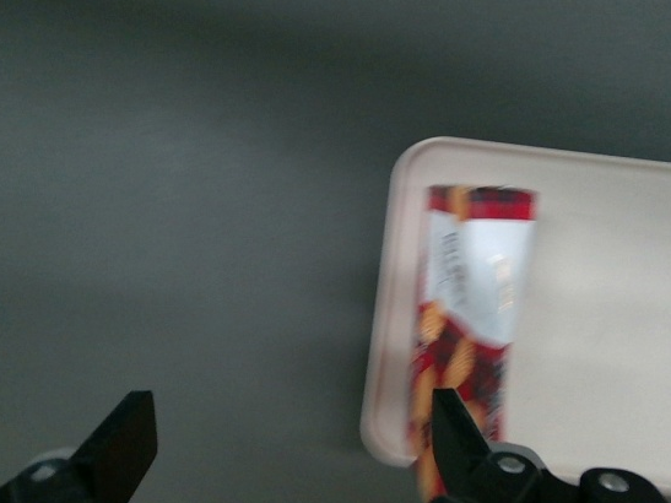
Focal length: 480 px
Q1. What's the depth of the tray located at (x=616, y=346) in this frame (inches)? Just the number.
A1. 15.5

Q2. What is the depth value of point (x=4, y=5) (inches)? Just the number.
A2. 14.3

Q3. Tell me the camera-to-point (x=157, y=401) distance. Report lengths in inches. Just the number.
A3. 15.4

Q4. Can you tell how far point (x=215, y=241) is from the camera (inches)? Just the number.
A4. 15.0

